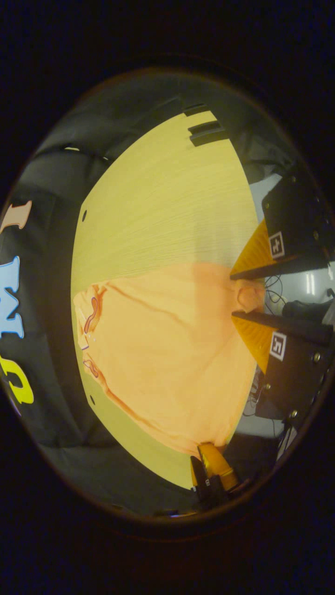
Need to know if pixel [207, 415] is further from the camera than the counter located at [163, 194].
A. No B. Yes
A
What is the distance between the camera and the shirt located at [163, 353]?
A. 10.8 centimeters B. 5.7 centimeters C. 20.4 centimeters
C
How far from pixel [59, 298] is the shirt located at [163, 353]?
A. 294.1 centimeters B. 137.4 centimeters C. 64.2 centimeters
C
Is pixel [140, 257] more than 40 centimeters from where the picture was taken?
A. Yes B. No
B
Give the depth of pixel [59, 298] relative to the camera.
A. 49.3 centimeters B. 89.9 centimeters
A
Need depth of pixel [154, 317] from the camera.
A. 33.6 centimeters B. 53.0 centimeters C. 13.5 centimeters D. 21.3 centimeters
D
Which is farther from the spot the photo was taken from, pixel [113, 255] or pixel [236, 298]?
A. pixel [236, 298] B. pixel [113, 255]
B
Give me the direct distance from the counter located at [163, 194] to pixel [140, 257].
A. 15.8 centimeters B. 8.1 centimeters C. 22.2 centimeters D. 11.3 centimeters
D
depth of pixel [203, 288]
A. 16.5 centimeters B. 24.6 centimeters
A
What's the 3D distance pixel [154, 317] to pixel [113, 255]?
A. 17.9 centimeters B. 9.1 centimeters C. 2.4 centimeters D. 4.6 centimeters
A
